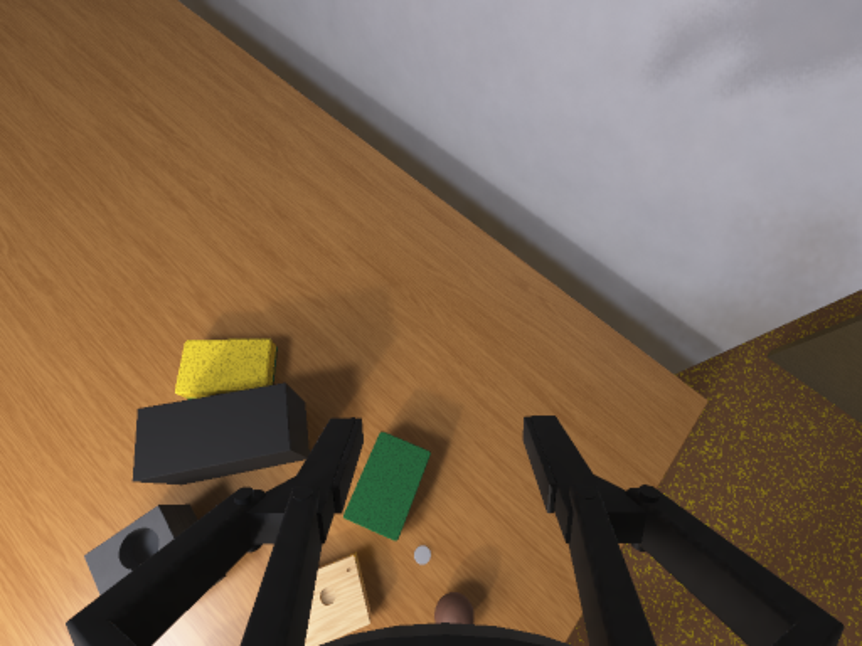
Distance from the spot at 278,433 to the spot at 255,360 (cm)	13.1
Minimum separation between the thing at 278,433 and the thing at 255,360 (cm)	1.5
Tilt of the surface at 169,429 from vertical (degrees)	90
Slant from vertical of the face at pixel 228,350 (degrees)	90
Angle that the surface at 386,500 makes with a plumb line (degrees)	90
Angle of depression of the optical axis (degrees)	66
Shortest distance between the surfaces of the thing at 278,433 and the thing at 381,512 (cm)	6.8
